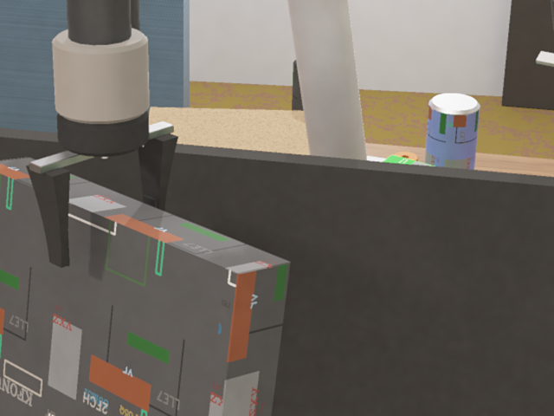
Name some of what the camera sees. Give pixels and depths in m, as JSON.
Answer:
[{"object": "can", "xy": [452, 131], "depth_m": 2.007}]

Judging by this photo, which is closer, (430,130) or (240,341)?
(240,341)

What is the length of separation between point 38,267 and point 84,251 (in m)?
0.059

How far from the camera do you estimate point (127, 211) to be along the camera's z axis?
1.159m

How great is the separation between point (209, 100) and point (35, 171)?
341.9cm

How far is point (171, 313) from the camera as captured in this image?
1100 millimetres

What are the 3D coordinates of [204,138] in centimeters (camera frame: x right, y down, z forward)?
(-9.3, -8.9, 199.1)

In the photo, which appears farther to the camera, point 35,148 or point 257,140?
point 257,140

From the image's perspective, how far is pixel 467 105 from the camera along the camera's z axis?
2014 mm

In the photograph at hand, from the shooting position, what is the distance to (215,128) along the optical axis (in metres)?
2.020

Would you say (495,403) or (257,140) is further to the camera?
(257,140)

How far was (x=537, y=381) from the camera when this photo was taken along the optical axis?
1.458 metres

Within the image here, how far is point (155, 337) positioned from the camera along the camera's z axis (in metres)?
1.115

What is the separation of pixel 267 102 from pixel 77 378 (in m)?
3.340

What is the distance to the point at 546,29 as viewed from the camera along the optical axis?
439.0 centimetres

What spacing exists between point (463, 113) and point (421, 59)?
8.459 feet

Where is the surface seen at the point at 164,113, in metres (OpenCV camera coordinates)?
(-0.150, -0.124, 2.060)

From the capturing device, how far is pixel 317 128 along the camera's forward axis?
1587 mm
